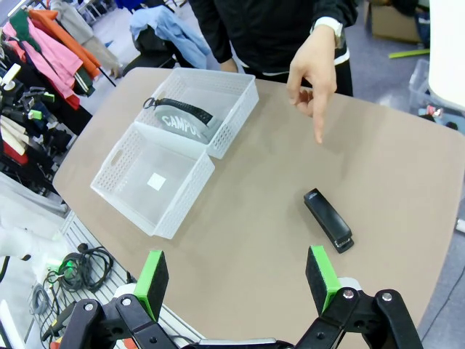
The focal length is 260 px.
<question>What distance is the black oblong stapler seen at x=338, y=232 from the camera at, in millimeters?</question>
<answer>384 mm</answer>
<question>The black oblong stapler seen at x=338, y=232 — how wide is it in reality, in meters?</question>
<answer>0.03 m</answer>
